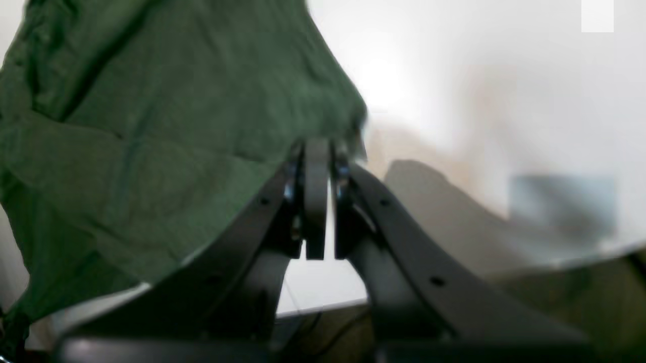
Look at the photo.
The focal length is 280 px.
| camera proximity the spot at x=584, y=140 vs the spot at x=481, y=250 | The spot at x=584, y=140 |
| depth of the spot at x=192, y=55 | 23.8 cm |
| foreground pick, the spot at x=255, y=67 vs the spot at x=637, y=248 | The spot at x=637, y=248 |
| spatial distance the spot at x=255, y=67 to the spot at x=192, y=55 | 6.7 cm |
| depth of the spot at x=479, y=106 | 15.9 cm |
